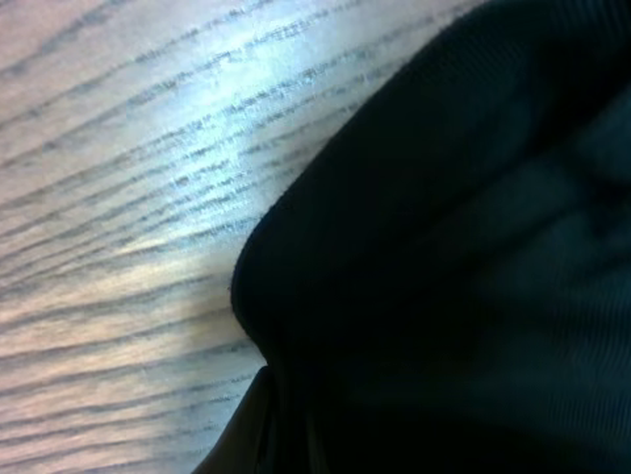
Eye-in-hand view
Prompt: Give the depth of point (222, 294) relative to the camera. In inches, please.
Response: Roughly 4 inches

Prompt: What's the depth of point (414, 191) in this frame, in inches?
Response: Roughly 4 inches

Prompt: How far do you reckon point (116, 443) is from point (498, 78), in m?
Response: Roughly 0.13 metres

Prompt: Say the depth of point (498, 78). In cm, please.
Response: Roughly 9 centimetres

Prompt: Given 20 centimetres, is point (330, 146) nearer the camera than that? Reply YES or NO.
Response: YES

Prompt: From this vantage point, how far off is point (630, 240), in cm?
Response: Roughly 10 centimetres

